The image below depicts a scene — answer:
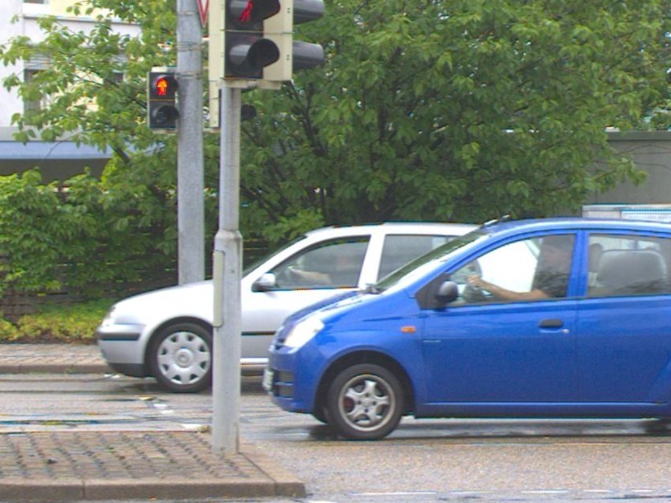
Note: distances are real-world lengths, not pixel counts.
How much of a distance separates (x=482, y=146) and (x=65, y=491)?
13902 mm

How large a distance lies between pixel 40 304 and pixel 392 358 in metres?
11.6

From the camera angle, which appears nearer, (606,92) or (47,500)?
(47,500)

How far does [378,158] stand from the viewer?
28.4 m

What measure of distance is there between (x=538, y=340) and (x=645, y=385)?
77 cm

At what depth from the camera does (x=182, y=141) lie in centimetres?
2844

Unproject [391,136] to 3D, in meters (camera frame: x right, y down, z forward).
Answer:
(0.57, -1.15, 27.80)

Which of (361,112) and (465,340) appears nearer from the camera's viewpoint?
(465,340)

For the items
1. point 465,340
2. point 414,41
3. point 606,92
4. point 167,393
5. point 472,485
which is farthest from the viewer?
point 606,92

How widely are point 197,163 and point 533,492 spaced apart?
13.6m

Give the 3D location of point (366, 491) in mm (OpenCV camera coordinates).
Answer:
(174, 1319, 15239)

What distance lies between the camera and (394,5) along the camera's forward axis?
28491 millimetres

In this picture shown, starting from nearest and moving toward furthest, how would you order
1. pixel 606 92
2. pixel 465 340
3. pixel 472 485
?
pixel 472 485
pixel 465 340
pixel 606 92

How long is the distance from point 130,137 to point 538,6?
4738 mm

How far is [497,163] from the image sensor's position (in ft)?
91.7

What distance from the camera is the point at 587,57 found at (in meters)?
27.7

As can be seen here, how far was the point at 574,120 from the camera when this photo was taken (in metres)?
27.7

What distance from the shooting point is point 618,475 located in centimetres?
1593

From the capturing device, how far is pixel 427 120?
1134 inches

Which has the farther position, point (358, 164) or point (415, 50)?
point (358, 164)

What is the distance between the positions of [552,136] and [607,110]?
0.68m

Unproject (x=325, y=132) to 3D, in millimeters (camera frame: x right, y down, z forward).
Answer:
(-106, -1254, 29172)

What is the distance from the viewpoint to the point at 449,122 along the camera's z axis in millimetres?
28270
